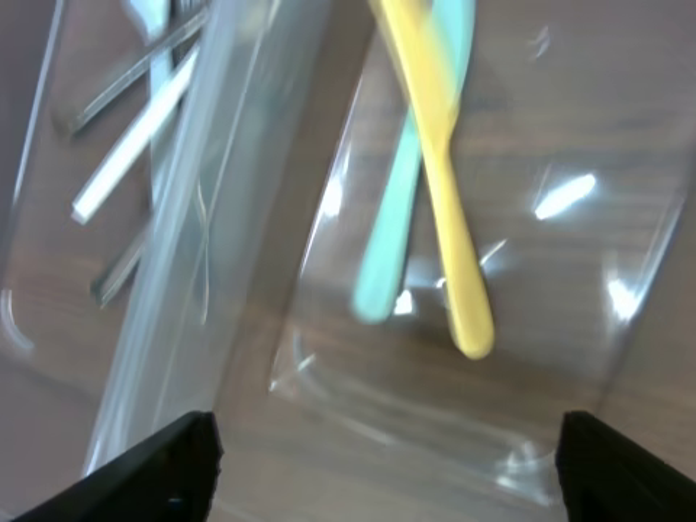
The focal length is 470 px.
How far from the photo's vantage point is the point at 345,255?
24.4cm

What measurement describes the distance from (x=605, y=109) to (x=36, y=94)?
0.320m

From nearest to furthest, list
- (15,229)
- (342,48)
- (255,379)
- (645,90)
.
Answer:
(645,90), (342,48), (255,379), (15,229)

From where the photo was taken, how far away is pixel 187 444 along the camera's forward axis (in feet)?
0.283

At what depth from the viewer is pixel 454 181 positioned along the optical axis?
227 millimetres

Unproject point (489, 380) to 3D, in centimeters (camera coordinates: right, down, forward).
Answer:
(6.9, 5.9, 22.6)

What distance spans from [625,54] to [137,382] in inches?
12.11

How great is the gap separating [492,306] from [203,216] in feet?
0.530

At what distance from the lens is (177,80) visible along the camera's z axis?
26.2 centimetres

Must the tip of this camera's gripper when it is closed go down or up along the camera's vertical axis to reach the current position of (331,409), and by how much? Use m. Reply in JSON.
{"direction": "down", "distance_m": 0.044}

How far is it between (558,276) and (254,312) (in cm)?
15.8

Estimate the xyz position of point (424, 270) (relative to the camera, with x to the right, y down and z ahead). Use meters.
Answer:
(0.038, 0.005, 0.233)

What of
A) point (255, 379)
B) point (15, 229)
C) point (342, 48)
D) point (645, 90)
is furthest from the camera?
point (15, 229)

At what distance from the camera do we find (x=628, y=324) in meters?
0.207

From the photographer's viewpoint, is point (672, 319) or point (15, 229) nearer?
point (672, 319)

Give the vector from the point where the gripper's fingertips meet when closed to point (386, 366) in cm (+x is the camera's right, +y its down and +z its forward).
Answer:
(1.3, 1.9, 14.6)

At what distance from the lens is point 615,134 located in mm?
205

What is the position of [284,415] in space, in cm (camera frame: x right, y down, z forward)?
(-3.4, 8.3, 25.7)

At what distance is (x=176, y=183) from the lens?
0.881 ft

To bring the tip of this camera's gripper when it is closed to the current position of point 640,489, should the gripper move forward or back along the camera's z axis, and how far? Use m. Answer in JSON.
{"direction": "back", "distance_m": 0.032}

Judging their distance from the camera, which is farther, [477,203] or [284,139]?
[284,139]

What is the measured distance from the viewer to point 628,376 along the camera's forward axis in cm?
20.8

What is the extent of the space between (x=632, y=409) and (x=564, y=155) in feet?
0.400

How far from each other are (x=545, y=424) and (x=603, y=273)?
0.252ft

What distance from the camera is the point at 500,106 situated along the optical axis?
0.219m

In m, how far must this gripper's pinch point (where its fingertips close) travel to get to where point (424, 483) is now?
0.166

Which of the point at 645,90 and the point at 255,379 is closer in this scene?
the point at 645,90
